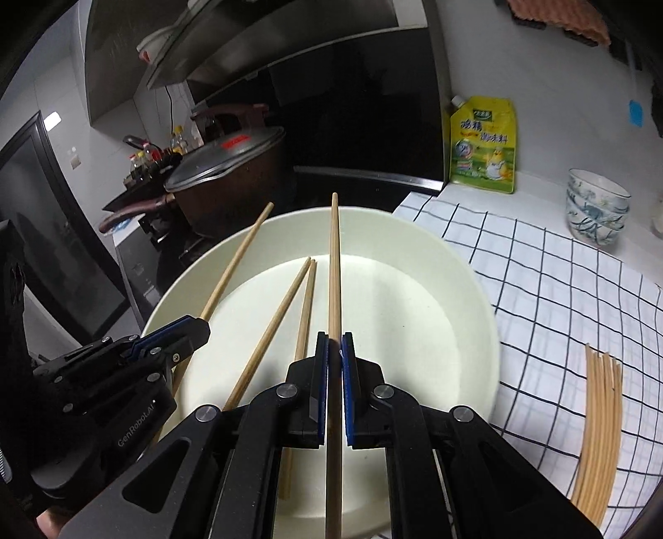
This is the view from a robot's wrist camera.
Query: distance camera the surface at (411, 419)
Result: about 6.3 cm
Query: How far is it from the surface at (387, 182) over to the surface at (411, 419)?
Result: about 47.2 cm
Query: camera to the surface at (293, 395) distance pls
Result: about 7.4 cm
